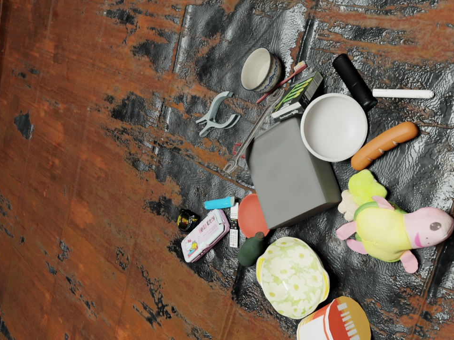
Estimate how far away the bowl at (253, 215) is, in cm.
113.6
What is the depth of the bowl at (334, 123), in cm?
96.5
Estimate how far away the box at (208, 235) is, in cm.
125.9
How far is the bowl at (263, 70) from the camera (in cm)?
111.1
